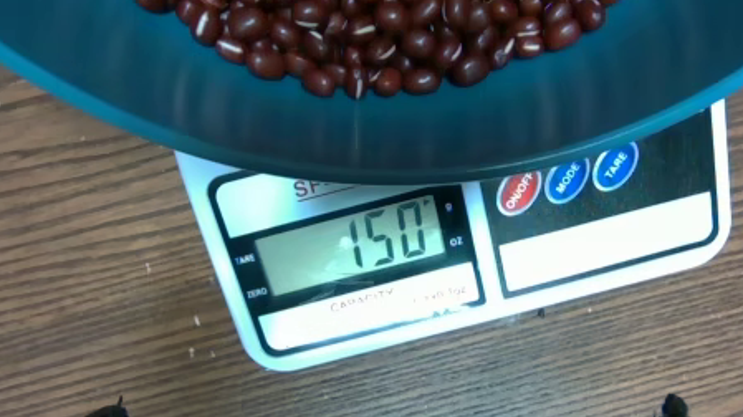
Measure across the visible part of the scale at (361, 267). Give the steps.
True size ≈ 15.4 cm
Edges: (214, 264), (730, 214)
Apparent size = √((730 − 214)² + (264 − 214)²) = 518 px
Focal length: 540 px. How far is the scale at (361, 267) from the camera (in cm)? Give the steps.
Depth = focal length × true size ÷ apparent size = 540 × 15.4 ÷ 518 = 16.1 cm
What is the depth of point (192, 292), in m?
0.173
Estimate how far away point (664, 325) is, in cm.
18.3
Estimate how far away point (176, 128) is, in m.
0.068
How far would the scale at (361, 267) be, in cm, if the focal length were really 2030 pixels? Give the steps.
Depth = focal length × true size ÷ apparent size = 2030 × 15.4 ÷ 518 = 60.4 cm
